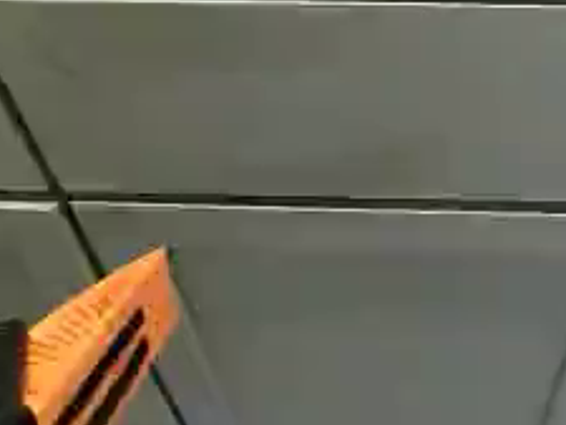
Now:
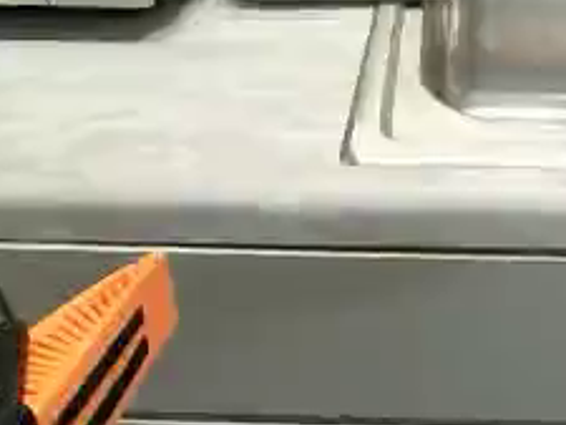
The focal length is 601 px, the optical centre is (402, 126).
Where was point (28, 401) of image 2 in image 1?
on the gripper
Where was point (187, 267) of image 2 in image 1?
[178, 20]
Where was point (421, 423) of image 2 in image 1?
[420, 199]
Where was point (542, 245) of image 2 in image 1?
out of view
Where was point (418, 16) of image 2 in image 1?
out of view
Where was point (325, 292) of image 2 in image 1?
[322, 49]
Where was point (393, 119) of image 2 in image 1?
out of view
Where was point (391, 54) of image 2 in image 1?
out of view
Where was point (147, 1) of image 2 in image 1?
out of view
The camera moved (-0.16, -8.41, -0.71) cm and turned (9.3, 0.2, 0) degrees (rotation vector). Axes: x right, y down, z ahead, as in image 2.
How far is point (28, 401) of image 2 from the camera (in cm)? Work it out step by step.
In image 1: it moves with the camera, so can't triangulate
Depth by eye: about 11.9 cm
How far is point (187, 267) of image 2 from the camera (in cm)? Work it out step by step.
In image 1: (178, 20)
Lens distortion: small
Without the rotation = (178, 20) rotated by (-9.3, -0.2, 0) degrees = (179, 119)
Parallax in y = 119 - 267 = -148 px
Pixels from centre = 119 - 126 = -7 px
Depth = (focal length * move down - pixels from centre * move ahead) / parallax = (601 * (-8.41) - (-7) * (-0.71)) / (-148) = (-5054.41 - 4.97) / (-148) = -5059.38 / (-148) = 34.2 cm
